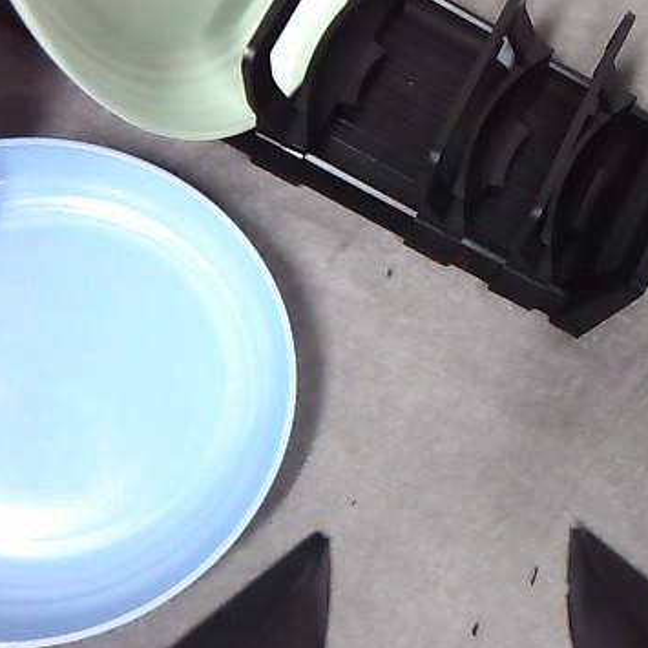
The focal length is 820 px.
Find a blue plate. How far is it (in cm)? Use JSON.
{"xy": [73, 353], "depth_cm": 34.5}
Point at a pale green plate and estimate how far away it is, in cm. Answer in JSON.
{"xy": [146, 11], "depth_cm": 32.2}
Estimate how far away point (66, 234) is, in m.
0.352
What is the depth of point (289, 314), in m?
0.371
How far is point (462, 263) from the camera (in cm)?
38.3
